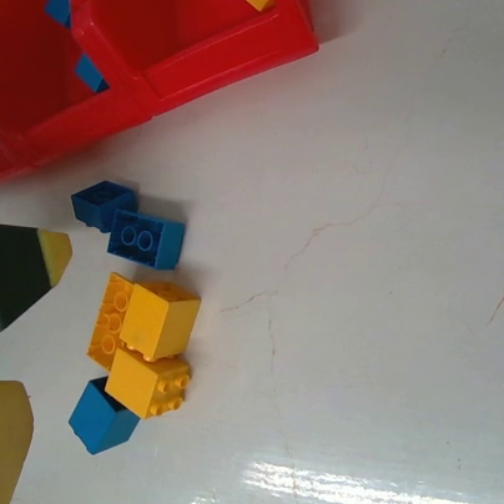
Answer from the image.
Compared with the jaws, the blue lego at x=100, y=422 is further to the left in the image.
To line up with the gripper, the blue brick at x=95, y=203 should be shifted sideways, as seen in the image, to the right.
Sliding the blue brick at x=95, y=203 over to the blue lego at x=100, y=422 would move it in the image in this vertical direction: down.
